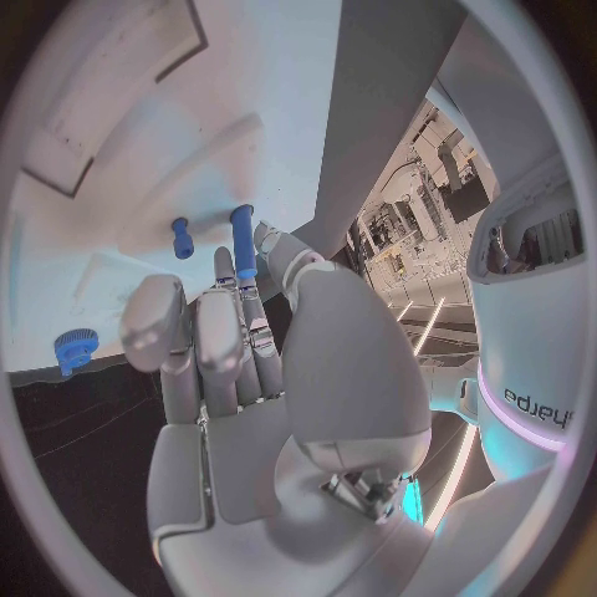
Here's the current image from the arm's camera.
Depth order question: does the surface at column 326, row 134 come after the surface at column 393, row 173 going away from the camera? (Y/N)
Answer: N.
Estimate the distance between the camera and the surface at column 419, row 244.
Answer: 256.3cm.
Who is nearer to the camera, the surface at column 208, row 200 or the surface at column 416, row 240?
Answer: The surface at column 208, row 200.
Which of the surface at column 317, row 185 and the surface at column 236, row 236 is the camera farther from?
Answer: The surface at column 317, row 185.
